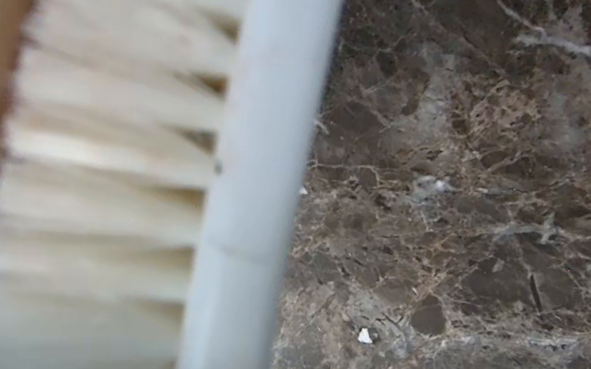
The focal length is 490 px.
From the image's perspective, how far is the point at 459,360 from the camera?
24.3 cm

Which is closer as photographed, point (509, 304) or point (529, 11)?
point (529, 11)

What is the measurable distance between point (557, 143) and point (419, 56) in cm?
7.2

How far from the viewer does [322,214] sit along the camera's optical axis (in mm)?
219

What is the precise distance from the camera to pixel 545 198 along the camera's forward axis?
238mm

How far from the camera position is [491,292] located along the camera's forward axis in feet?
0.789

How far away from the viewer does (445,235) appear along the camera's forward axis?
0.232 metres

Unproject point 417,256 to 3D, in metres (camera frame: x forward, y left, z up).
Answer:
(0.231, -0.052, -0.029)

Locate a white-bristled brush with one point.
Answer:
(154, 28)

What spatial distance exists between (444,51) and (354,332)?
4.80 inches

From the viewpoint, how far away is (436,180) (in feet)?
0.743

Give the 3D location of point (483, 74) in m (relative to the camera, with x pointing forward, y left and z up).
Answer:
(0.222, -0.079, 0.045)

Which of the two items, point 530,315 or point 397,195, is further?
point 530,315

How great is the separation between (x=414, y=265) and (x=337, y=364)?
0.177 feet

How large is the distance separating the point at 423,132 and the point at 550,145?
0.188 feet

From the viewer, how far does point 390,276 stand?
9.06 inches

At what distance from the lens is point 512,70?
224 mm
